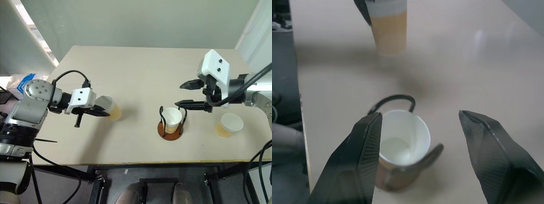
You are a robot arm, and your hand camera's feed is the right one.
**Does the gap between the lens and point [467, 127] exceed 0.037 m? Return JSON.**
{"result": true}

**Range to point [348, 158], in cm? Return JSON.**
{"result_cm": 6.2}

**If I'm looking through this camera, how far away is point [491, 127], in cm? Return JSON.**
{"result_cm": 7.3}

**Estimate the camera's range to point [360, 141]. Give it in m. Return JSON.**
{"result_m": 0.068}

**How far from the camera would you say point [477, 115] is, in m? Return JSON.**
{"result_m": 0.088}

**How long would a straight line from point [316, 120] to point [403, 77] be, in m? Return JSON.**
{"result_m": 0.192}

